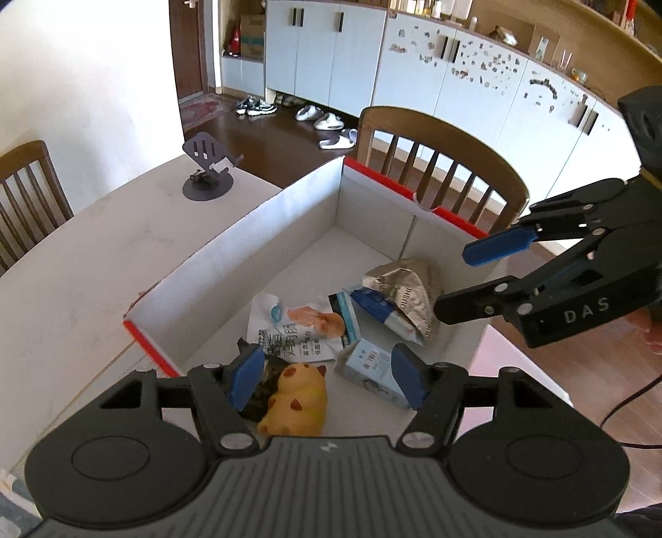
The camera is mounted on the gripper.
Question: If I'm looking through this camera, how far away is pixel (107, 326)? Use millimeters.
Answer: about 289 millimeters

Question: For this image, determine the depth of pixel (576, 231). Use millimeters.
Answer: about 150 millimeters

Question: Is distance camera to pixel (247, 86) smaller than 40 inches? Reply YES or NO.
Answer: NO

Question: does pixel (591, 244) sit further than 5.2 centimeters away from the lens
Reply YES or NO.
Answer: YES

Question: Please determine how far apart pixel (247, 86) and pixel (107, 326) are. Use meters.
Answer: about 2.709 meters

